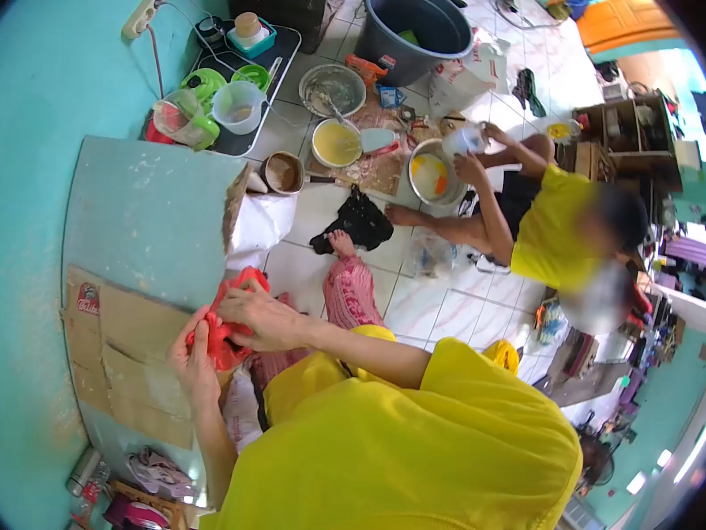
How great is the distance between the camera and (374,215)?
1.190 m

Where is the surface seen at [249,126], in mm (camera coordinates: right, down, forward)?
(-327, -452, 748)

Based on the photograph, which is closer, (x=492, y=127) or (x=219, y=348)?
(x=219, y=348)

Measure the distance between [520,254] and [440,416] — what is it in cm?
76.3

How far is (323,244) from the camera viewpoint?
116.6 centimetres

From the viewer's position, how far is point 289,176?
1.067m

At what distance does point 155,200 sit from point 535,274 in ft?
3.406

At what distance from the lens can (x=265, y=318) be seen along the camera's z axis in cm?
32.1

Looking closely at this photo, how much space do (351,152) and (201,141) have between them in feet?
1.968

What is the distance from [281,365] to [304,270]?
605 mm

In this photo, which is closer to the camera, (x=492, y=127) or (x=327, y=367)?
(x=327, y=367)

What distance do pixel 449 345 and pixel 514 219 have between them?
84.7 cm

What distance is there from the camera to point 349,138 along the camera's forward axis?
1.026 meters

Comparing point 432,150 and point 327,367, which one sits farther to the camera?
point 432,150

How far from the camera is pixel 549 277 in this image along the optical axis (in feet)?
2.259

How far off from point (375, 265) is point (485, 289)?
27.67 inches

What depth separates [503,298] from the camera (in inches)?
58.18

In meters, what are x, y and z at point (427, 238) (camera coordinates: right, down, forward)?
(0.341, -0.119, 1.202)

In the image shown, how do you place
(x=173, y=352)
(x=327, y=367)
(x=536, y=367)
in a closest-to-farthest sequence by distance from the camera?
(x=173, y=352)
(x=327, y=367)
(x=536, y=367)

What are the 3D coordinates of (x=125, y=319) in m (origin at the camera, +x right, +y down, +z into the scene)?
(-0.509, 0.123, 0.443)

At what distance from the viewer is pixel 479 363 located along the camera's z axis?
0.276 metres

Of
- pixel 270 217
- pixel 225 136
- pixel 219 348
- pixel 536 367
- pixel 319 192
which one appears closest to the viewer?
pixel 219 348

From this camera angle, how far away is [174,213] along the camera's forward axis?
44.9 cm
